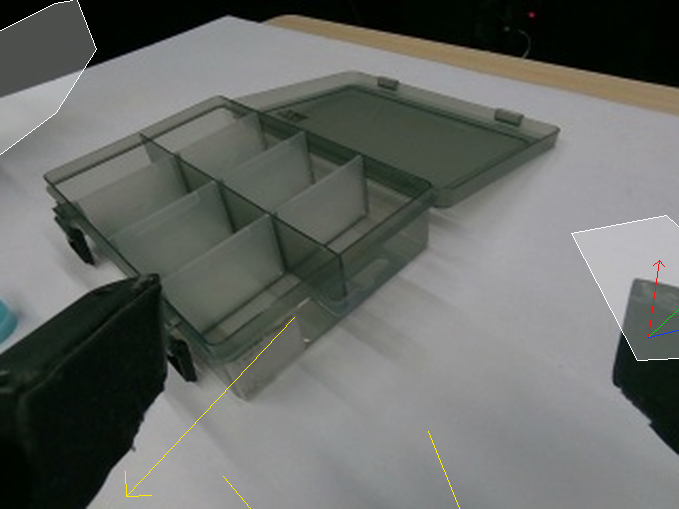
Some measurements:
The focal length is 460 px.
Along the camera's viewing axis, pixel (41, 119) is 45.2 cm out.
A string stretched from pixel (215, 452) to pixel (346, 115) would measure 26.3 cm.
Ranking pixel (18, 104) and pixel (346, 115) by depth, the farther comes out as pixel (18, 104).
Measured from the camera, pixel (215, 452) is 18.1 cm away.
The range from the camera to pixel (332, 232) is 26.0 cm.
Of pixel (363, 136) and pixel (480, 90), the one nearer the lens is pixel (363, 136).
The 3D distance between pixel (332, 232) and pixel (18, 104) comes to 43.6 cm.
